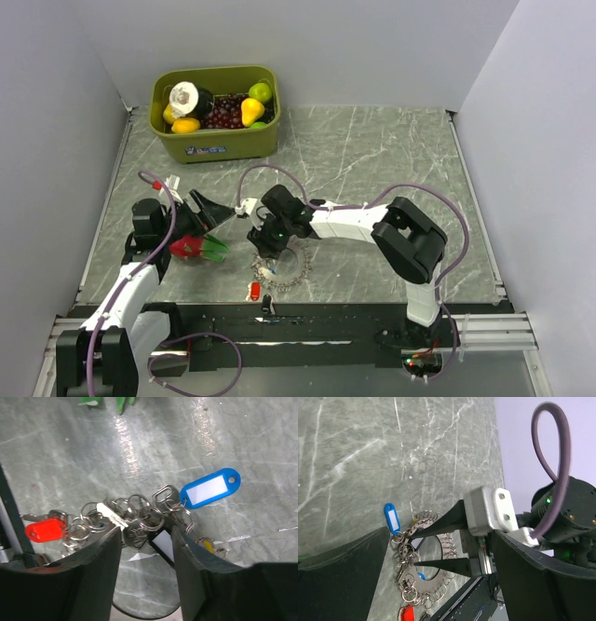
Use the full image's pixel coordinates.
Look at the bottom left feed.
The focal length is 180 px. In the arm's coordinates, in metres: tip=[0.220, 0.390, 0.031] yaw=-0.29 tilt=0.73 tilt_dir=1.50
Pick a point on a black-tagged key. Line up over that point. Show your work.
Black-tagged key: pixel (163, 543)
Where the gripper would land: (146, 529)
Error right in the picture ≈ 0.013 m
Error up in the picture ≈ -0.014 m
Picture right, in the arm's axes = (cos(yaw), sin(yaw)) = (cos(-0.29), sin(-0.29)) = (0.958, -0.286)
Picture up, in the arm's axes = (-sin(yaw), cos(yaw)) = (0.286, 0.958)
Move = error right * picture right + error up * picture up = 0.013 * (0.958, -0.286) + (-0.014) * (0.286, 0.958) = (0.008, -0.017) m
Target = tip + move = (0.220, 0.390) + (0.008, -0.017) = (0.228, 0.373) m
Length of the move = sqrt(0.008^2 + (-0.017)^2) = 0.019 m
Already lined up (within 0.02 m)? 0.019 < 0.02, so yes
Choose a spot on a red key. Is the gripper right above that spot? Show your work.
Red key: pixel (44, 530)
Where the gripper would land: (146, 529)
Error right in the picture ≈ -0.108 m
Error up in the picture ≈ -0.009 m
Picture right, in the arm's axes = (cos(yaw), sin(yaw)) = (cos(-0.29), sin(-0.29)) = (0.958, -0.286)
Picture up, in the arm's axes = (-sin(yaw), cos(yaw)) = (0.286, 0.958)
Move = error right * picture right + error up * picture up = -0.108 * (0.958, -0.286) + (-0.009) * (0.286, 0.958) = (-0.106, 0.022) m
Target = tip + move = (0.220, 0.390) + (-0.106, 0.022) = (0.114, 0.412) m
Length of the move = sqrt((-0.106)^2 + 0.022^2) = 0.108 m
Lined up (within 0.02 m)? 0.108 >= 0.02, so no
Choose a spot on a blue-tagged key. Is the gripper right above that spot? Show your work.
Blue-tagged key: pixel (209, 487)
Where the gripper would land: (146, 529)
Error right in the picture ≈ 0.049 m
Error up in the picture ≈ 0.035 m
Picture right, in the arm's axes = (cos(yaw), sin(yaw)) = (cos(-0.29), sin(-0.29)) = (0.958, -0.286)
Picture up, in the arm's axes = (-sin(yaw), cos(yaw)) = (0.286, 0.958)
Move = error right * picture right + error up * picture up = 0.049 * (0.958, -0.286) + 0.035 * (0.286, 0.958) = (0.057, 0.020) m
Target = tip + move = (0.220, 0.390) + (0.057, 0.020) = (0.277, 0.410) m
Length of the move = sqrt(0.057^2 + 0.020^2) = 0.060 m
Lined up (within 0.02 m)? 0.060 >= 0.02, so no
